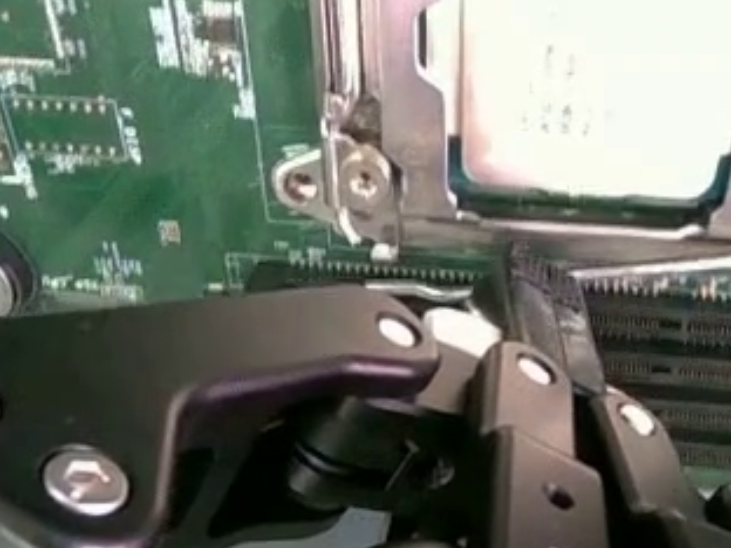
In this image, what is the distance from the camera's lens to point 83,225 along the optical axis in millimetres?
175

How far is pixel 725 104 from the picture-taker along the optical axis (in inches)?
5.15

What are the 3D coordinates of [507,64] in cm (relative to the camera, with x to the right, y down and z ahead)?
(2.0, -3.0, 13.4)

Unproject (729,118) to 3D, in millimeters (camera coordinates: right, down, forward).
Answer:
(53, -23, 132)

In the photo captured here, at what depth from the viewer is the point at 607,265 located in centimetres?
15.5

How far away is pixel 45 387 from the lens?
0.08 metres

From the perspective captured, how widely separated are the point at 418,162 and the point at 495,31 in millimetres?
24

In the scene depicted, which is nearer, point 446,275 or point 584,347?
point 584,347

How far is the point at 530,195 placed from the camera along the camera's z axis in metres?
0.15

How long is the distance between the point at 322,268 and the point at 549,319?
4.7 centimetres

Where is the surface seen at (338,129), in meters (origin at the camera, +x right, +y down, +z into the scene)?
(-0.004, -0.022, 0.147)

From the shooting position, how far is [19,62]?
0.16 m

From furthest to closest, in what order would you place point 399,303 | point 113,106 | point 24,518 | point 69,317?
point 113,106 → point 399,303 → point 69,317 → point 24,518

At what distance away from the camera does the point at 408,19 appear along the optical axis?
0.13m

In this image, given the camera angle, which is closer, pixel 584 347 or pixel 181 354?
pixel 181 354

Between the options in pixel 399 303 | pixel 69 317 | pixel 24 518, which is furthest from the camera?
pixel 399 303

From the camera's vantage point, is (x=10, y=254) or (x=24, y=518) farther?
(x=10, y=254)

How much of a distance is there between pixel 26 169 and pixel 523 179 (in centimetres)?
8.8

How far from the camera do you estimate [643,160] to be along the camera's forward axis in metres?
0.14

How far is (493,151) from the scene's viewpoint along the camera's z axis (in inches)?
5.57

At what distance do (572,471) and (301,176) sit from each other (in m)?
0.08

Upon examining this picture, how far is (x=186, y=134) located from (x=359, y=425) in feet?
0.23

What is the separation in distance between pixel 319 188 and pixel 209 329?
0.07 m
